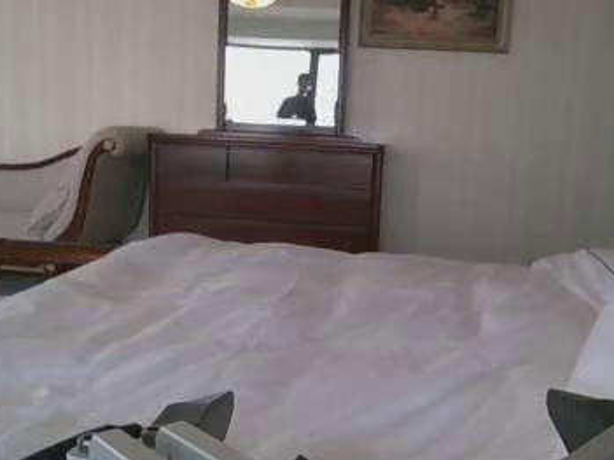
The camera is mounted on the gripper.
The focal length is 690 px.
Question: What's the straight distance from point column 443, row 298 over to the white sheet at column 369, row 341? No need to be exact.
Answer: Approximately 0.3 m

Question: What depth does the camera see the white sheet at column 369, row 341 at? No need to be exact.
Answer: Approximately 1.1 m

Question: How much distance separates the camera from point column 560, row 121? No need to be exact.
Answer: Approximately 3.6 m

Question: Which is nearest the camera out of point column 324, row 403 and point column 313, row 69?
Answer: Point column 324, row 403

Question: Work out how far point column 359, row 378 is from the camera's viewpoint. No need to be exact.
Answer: Approximately 0.9 m

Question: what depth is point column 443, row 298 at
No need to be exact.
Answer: Approximately 1.4 m

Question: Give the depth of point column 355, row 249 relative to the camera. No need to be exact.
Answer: Approximately 3.3 m

